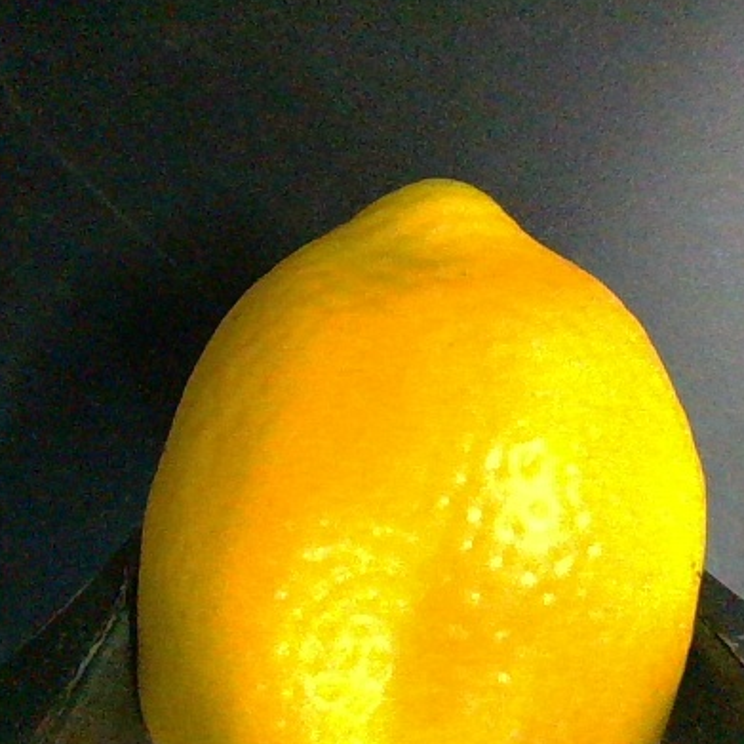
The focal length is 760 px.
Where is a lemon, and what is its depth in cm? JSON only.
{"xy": [421, 535], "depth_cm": 6.4}
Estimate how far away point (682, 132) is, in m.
0.129
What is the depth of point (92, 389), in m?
0.140
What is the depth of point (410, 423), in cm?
6.5
